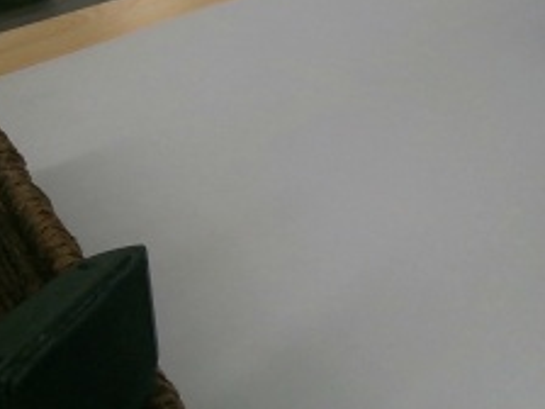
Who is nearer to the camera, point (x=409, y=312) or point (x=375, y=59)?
point (x=409, y=312)
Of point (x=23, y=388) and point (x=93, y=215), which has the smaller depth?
point (x=23, y=388)
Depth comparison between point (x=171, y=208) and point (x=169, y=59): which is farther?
point (x=169, y=59)
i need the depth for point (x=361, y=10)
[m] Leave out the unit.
0.430
